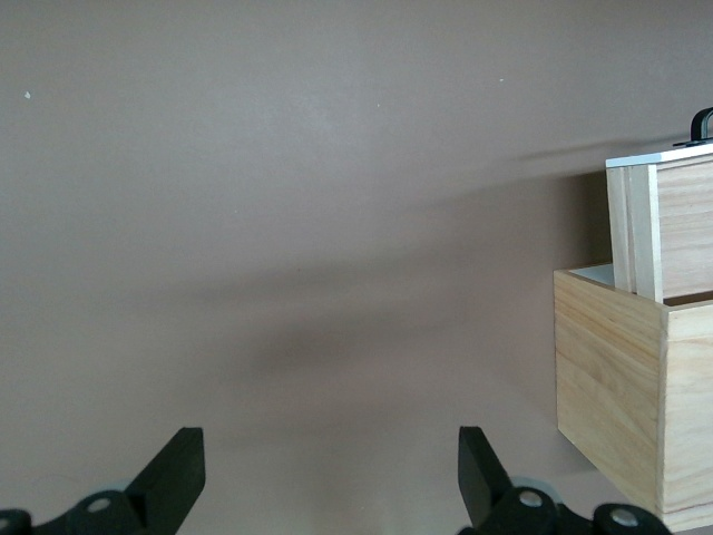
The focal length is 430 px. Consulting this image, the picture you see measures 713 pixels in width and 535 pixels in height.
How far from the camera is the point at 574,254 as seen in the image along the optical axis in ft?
2.011

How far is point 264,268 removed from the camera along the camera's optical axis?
22.44 inches

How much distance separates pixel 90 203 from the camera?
0.529 m

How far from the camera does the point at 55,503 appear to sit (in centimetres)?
60.8

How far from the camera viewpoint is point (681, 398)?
17.27 inches

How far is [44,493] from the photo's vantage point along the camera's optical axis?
604mm

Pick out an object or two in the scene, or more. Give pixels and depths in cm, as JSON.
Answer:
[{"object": "cabinet", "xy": [624, 391], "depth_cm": 50.1}]

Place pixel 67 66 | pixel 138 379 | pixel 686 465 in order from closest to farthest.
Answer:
1. pixel 686 465
2. pixel 67 66
3. pixel 138 379

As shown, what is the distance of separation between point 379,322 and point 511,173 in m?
0.271

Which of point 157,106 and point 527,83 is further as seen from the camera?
point 527,83

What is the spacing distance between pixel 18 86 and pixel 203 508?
0.604 meters

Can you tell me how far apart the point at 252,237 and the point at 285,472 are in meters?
0.350

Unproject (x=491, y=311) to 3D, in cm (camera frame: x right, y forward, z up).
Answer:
(18.9, 61.8, -5.6)

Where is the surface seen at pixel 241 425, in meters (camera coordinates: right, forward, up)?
(-0.169, 0.614, -0.218)

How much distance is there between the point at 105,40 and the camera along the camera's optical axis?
49.4 cm

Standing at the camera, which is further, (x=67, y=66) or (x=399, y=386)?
(x=399, y=386)

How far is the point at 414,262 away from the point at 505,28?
316 mm

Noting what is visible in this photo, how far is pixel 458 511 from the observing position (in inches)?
26.95
